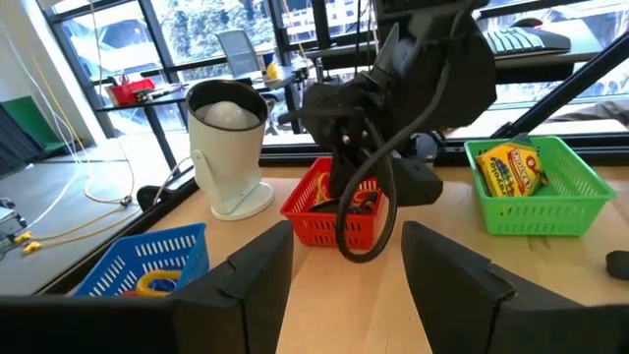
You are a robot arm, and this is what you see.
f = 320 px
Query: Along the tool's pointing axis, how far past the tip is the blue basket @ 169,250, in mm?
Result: 235 millimeters forward.
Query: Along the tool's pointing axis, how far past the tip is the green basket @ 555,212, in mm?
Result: 188 millimeters forward.
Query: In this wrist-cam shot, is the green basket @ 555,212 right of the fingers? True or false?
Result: True.
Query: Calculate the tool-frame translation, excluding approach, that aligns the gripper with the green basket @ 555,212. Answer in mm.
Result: The gripper should go 227 millimeters right and 82 millimeters down.
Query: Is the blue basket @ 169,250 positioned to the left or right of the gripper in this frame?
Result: Easy: left.
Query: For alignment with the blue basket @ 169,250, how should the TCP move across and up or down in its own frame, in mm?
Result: Aligning the claw with the blue basket @ 169,250 in the end effector's frame takes 191 millimeters left and 156 millimeters down.
